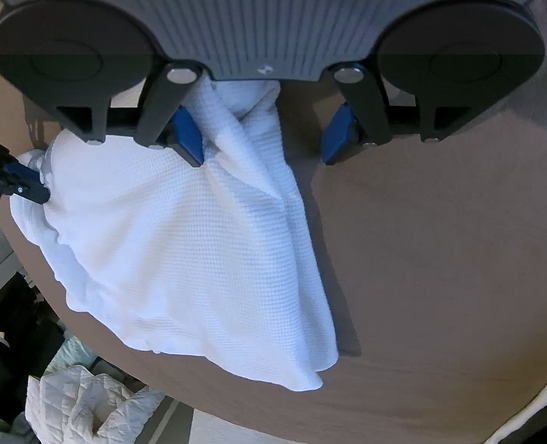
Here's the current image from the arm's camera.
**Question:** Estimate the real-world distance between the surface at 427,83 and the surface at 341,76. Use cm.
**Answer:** About 2.4 cm apart.

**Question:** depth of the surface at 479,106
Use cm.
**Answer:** The depth is 6.4 cm.

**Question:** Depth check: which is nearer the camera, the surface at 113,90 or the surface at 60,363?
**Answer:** The surface at 113,90 sits closer.

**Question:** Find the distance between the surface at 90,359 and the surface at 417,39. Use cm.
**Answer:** Roughly 131.8 cm in a straight line.

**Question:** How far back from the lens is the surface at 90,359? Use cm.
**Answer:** Close to 90.1 cm.

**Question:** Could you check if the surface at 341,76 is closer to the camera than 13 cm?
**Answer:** yes

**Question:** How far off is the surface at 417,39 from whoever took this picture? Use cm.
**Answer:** It's roughly 4.7 cm from the lens.

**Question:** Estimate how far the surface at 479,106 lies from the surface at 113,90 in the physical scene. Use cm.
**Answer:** roughly 10.6 cm

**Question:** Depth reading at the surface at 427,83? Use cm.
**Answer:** I'd say 6.0 cm.

